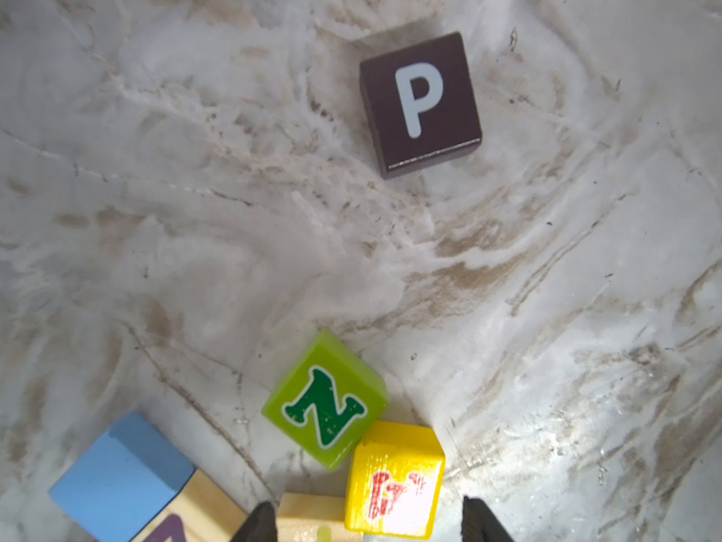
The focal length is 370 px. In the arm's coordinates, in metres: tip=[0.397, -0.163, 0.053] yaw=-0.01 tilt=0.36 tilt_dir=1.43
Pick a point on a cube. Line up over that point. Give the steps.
Cube: at (418, 96)
Where the gripper would land: (369, 472)
Gap right in the picture ≈ 0.014 m
Gap up in the picture ≈ 0.104 m
Picture right, in the arm's axes = (cos(yaw), sin(yaw)) = (cos(-0.01), sin(-0.01)) = (1.000, -0.010)
Picture up, in the arm's axes = (-sin(yaw), cos(yaw)) = (0.010, 1.000)
Move = gap right × picture right + gap up × picture up = 0.014 × (1.000, -0.010) + 0.104 × (0.010, 1.000) = (0.015, 0.104) m
Goal = tip + move = (0.397, -0.163) + (0.015, 0.104) = (0.412, -0.059) m
Length of the move = √(0.015² + 0.104²) = 0.105 m
Already lined up (within 0.02 m)? 0.105 ≥ 0.02, so no
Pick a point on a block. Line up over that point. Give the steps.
Block: at (326, 402)
Where the gripper would land: (369, 472)
Gap right in the picture ≈ -0.013 m
Gap up in the picture ≈ 0.021 m
Picture right, in the arm's axes = (cos(yaw), sin(yaw)) = (cos(-0.01), sin(-0.01)) = (1.000, -0.010)
Picture up, in the arm's axes = (-sin(yaw), cos(yaw)) = (0.010, 1.000)
Move = gap right × picture right + gap up × picture up = -0.013 × (1.000, -0.010) + 0.021 × (0.010, 1.000) = (-0.013, 0.021) m
Goal = tip + move = (0.397, -0.163) + (-0.013, 0.021) = (0.384, -0.142) m
Length of the move = √((-0.013)² + 0.021²) = 0.025 m
Already lined up (within 0.02 m)? 0.025 ≥ 0.02, so no
